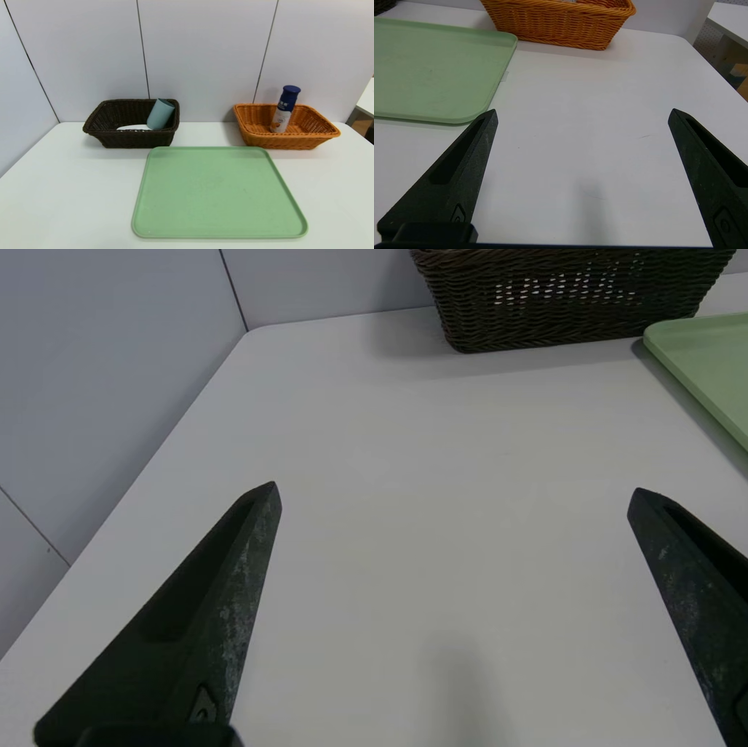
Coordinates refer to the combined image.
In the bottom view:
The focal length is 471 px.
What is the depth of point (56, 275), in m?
0.31
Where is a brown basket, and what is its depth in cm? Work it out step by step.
Location: (571, 316)
Endpoints: (434, 300), (701, 300)
Size in pixels = 701 - 434 = 267 px
Physical size ~ 24.3 cm
Distance = focal length * physical size / size in pixels = 471 * 24.3 / 267 = 42.9 cm
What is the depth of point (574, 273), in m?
0.39
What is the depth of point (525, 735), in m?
0.18
